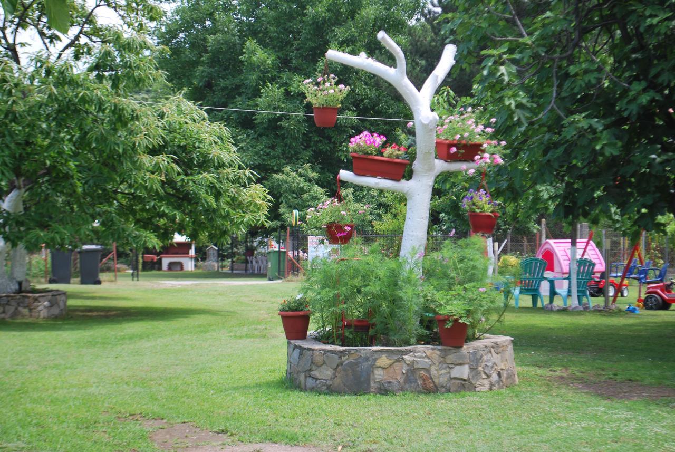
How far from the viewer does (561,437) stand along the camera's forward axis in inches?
188

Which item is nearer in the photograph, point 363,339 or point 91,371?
point 363,339

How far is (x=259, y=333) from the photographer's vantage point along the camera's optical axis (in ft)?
36.4

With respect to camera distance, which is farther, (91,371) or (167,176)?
(167,176)

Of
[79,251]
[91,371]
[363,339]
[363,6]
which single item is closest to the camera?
[363,339]

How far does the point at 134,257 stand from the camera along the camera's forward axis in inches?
1037

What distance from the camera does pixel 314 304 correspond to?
21.7 ft

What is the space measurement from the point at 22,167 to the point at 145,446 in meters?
8.91

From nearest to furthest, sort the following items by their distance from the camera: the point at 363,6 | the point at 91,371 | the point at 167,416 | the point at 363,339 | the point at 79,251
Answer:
the point at 167,416
the point at 363,339
the point at 91,371
the point at 79,251
the point at 363,6

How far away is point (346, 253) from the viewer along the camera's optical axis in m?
6.95

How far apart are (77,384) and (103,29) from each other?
28.6 feet

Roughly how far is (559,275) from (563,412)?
12198 millimetres

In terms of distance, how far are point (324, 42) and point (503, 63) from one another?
2184cm

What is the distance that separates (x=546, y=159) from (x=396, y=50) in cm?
241

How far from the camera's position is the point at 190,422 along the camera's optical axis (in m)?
5.50

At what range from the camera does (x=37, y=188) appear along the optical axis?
12.3 meters

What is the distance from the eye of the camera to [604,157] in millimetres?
8117

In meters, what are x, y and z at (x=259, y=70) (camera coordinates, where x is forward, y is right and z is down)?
(28.08, -3.45, -6.88)

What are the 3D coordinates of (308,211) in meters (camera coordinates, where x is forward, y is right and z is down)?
(8.73, -0.40, -0.20)

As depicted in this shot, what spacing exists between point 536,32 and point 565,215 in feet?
8.01

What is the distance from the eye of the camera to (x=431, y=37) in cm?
2841

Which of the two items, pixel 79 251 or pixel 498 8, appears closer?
pixel 498 8

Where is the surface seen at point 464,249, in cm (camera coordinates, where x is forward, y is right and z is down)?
(688, 138, 26)
